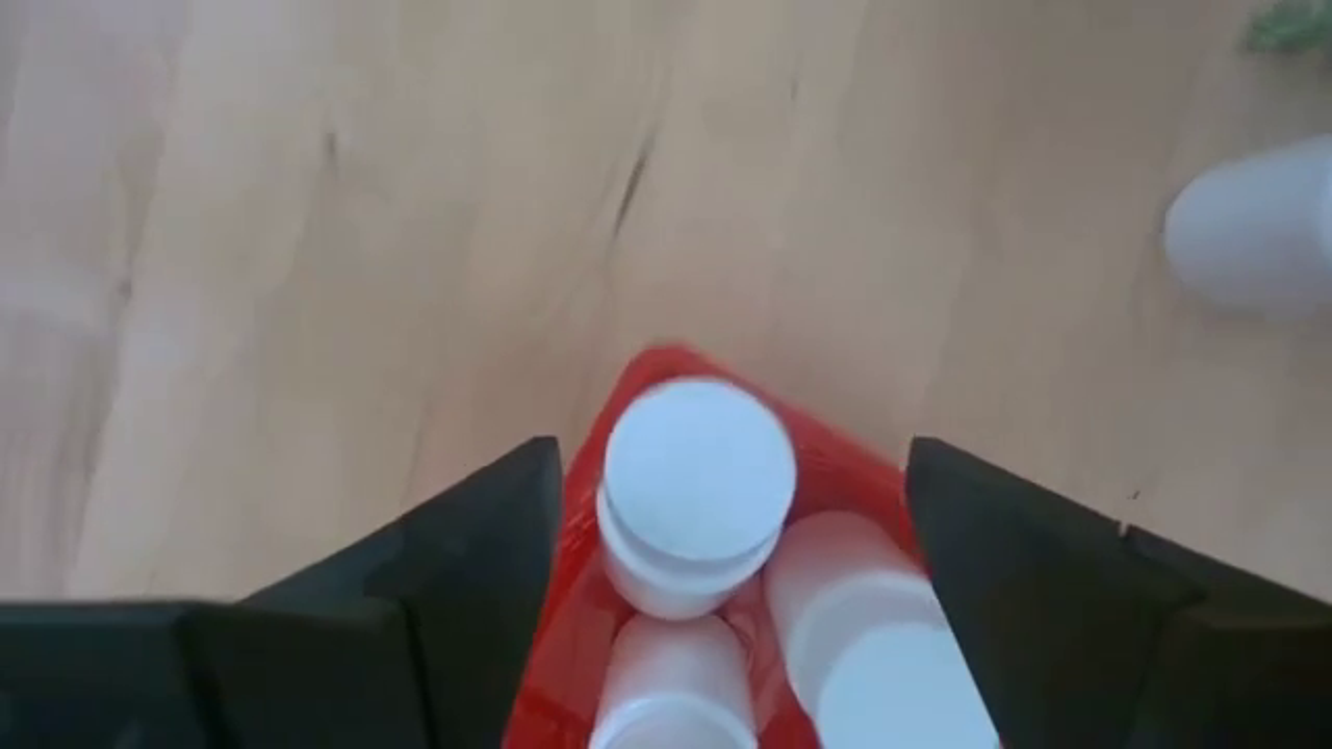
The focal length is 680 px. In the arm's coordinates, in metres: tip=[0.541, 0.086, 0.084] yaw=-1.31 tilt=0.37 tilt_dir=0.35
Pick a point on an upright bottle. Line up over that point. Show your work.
Upright bottle: at (692, 494)
Spot straight below the gripper: (725, 480)
Gap right in the image ≈ -0.006 m
Gap up in the image ≈ -0.003 m
Image right, in the arm's axes = (cos(yaw), sin(yaw)) = (cos(-1.31), sin(-1.31)) = (0.258, -0.966)
Image up, in the arm's axes = (-sin(yaw), cos(yaw)) = (0.966, 0.258)
Move = gap right × image right + gap up × image up = -0.006 × (0.258, -0.966) + (-0.003) × (0.966, 0.258) = (-0.004, 0.005) m
Goal = tip + move = (0.541, 0.086) + (-0.004, 0.005) = (0.537, 0.091) m
Distance to move = √((-0.004)² + 0.005²) = 0.006 m
Lined up already (within 0.02 m)? 0.006 < 0.02, so yes
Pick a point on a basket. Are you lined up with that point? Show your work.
Basket: at (579, 494)
Spot straight below the gripper: (725, 480)
Gap right in the image ≈ -0.038 m
Gap up in the image ≈ -0.016 m
Image right, in the arm's axes = (cos(yaw), sin(yaw)) = (cos(-1.31), sin(-1.31)) = (0.258, -0.966)
Image up, in the arm's axes = (-sin(yaw), cos(yaw)) = (0.966, 0.258)
Move = gap right × image right + gap up × image up = -0.038 × (0.258, -0.966) + (-0.016) × (0.966, 0.258) = (-0.025, 0.033) m
Goal = tip + move = (0.541, 0.086) + (-0.025, 0.033) = (0.516, 0.119) m
Distance to move = √((-0.025)² + 0.033²) = 0.041 m
Lined up (within 0.02 m)? 0.041 ≥ 0.02, so no
